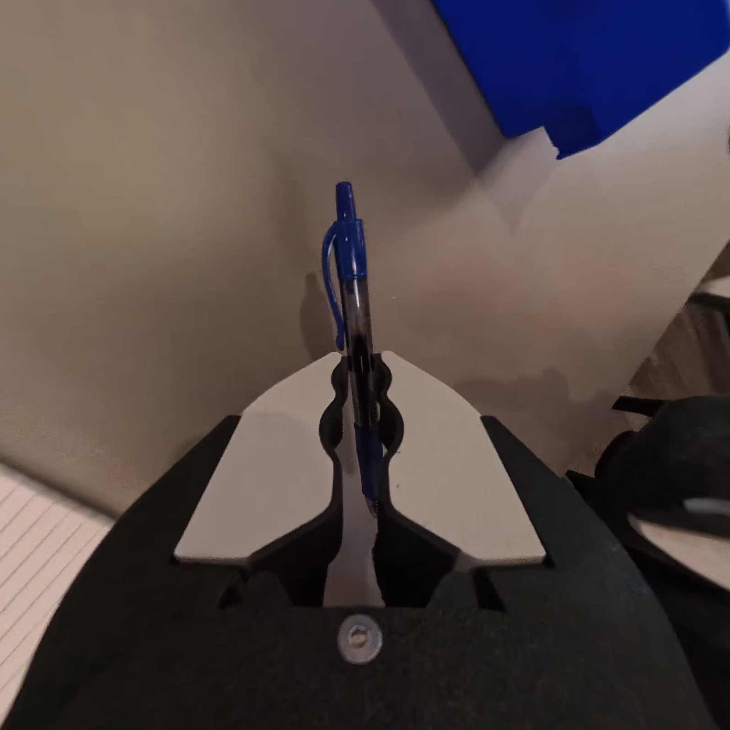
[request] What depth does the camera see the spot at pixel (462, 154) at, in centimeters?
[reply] 20.3 centimeters
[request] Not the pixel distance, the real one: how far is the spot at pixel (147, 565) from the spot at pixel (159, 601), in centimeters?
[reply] 0.8 centimeters
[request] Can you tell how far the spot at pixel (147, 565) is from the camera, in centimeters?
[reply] 6.0 centimeters
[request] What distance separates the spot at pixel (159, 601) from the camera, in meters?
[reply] 0.055 meters
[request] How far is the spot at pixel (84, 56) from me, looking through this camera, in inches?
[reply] 5.3 inches
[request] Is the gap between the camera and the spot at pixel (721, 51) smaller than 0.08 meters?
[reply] no
